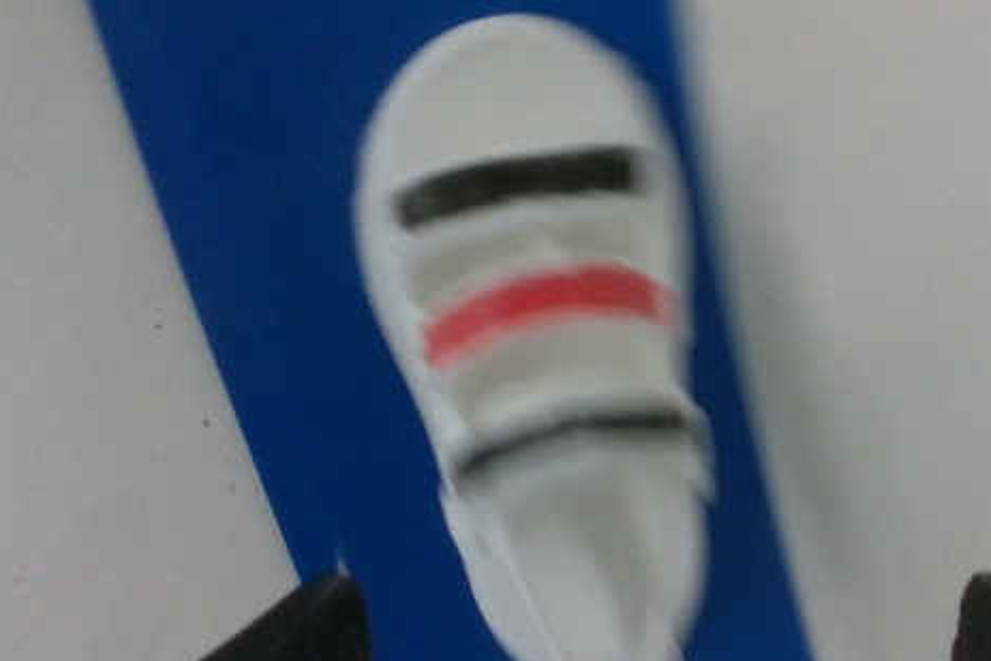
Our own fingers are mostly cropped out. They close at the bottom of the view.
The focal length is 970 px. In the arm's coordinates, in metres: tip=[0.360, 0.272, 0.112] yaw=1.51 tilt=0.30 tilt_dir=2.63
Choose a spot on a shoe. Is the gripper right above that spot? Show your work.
Shoe: pixel (538, 407)
Spot straight below the gripper: (608, 533)
Offset right in the picture ≈ -0.012 m
Offset up in the picture ≈ 0.023 m
Picture right, in the arm's axes = (cos(yaw), sin(yaw)) = (cos(1.51), sin(1.51)) = (0.061, 0.998)
Picture up, in the arm's axes = (-sin(yaw), cos(yaw)) = (-0.998, 0.061)
Move = offset right * picture right + offset up * picture up = -0.012 * (0.061, 0.998) + 0.023 * (-0.998, 0.061) = (-0.024, -0.011) m
Target = tip + move = (0.360, 0.272) + (-0.024, -0.011) = (0.336, 0.261) m
Length of the move = sqrt((-0.024)^2 + (-0.011)^2) = 0.026 m
Lined up (within 0.02 m)? 0.026 >= 0.02, so no
